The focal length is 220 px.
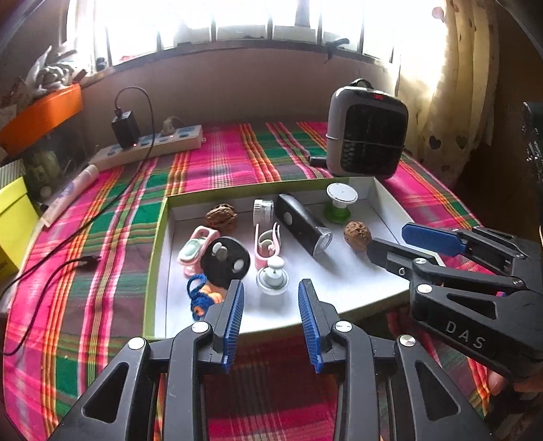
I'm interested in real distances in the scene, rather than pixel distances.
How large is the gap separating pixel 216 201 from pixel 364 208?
0.17 m

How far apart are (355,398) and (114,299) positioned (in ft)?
0.66

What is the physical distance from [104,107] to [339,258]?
618 millimetres

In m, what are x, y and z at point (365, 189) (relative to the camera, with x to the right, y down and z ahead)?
(0.118, -0.040, 0.252)

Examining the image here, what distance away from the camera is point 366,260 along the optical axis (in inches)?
7.59

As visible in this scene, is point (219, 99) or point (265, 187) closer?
point (265, 187)

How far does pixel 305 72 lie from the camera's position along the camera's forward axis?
0.47 metres

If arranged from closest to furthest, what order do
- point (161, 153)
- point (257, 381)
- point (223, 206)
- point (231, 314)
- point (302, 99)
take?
point (231, 314) → point (257, 381) → point (223, 206) → point (161, 153) → point (302, 99)

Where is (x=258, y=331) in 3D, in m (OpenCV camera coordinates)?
(-0.008, 0.062, 0.110)

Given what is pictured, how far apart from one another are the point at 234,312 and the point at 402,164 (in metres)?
0.43

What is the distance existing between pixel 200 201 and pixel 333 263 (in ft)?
0.48

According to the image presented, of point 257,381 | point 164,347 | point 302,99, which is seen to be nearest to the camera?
point 164,347

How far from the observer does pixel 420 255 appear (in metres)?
0.10

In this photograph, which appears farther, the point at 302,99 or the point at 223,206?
the point at 302,99

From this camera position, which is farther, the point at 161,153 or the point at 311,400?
the point at 161,153

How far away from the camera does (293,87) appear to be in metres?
0.49

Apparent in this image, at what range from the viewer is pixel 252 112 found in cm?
50.7

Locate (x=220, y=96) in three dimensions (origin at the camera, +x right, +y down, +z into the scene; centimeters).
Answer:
(-12.6, -30.8, 46.2)

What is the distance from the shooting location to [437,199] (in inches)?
11.20

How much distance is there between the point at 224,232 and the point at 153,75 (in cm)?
47.4

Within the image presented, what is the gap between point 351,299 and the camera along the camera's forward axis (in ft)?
0.53

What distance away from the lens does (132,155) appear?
1.120 ft

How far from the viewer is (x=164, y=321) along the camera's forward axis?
0.14 m
